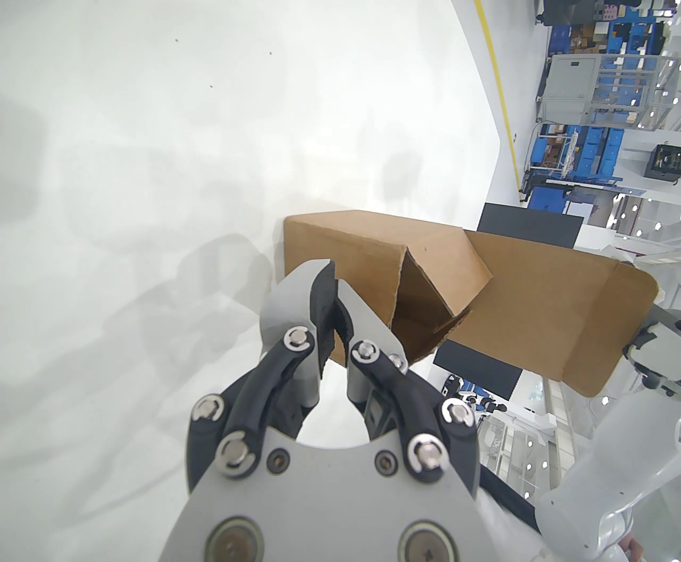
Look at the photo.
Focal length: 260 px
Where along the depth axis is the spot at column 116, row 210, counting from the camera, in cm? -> 9.2 centimetres.
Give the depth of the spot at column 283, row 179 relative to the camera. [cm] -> 14.5 centimetres.
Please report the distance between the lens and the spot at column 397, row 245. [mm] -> 113 millimetres.
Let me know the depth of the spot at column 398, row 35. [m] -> 0.180 metres.
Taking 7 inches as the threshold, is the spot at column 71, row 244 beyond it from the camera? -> No.
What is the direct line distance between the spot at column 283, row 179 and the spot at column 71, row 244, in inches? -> 3.9 inches.
